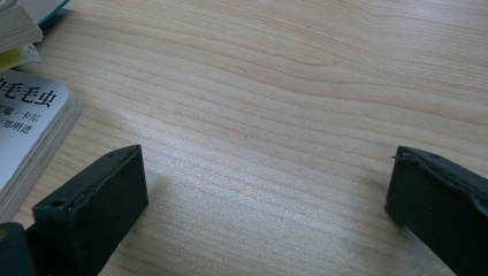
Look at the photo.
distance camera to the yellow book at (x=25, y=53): 3.6 inches
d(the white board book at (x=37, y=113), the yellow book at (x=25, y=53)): 0.9 inches
